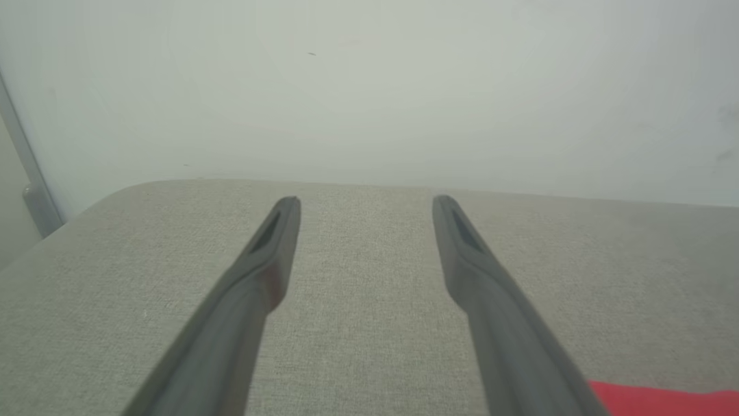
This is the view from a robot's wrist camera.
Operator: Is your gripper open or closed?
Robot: Open
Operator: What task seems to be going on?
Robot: Unclear; nothing is being held
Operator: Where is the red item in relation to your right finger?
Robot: Just to the right of its base
Operator: From where this photo was taken, how far away is the grey bar at (12,120)? (in centimeters) Answer in JSON.
Robot: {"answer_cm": 67.5}
Operator: Judge whether the point at (487,151) lies more than 30 cm away from the camera. Answer in JSON.
Robot: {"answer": true}
